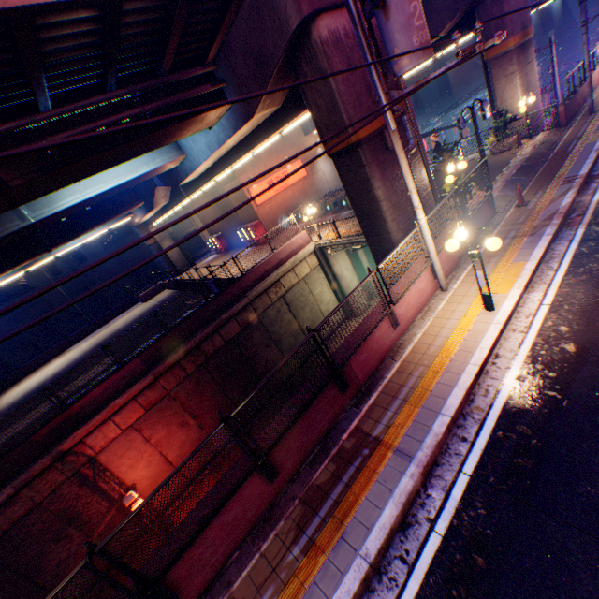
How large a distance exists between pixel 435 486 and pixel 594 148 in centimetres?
1527

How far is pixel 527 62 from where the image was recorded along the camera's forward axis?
1650 cm

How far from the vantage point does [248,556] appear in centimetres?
522

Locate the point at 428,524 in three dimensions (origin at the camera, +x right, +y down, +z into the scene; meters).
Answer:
(1.97, 3.44, 4.58)

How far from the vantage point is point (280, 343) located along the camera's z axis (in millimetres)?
18500

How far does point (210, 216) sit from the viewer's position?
32.8m

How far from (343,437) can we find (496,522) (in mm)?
2813

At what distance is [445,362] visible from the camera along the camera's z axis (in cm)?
671

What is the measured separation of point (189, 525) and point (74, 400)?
35.3ft

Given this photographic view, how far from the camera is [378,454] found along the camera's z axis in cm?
566

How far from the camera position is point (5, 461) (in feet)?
37.4

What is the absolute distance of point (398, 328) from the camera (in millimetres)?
8023

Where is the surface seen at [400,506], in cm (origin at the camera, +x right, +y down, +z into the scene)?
(160, 331, 478)

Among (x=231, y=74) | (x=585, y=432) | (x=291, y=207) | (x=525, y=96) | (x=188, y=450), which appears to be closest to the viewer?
(x=585, y=432)

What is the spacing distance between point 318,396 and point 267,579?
3.06m

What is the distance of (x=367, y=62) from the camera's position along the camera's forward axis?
21.4ft

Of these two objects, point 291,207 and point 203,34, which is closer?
point 203,34

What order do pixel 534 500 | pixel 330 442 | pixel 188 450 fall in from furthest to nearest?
pixel 188 450 → pixel 330 442 → pixel 534 500

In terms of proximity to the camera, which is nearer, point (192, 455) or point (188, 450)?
point (192, 455)

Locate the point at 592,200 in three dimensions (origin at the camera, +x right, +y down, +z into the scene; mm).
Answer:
(9414, -3168, 9609)

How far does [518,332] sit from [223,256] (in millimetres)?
29127

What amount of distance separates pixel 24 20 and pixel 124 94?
3.42 meters

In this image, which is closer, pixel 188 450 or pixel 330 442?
pixel 330 442
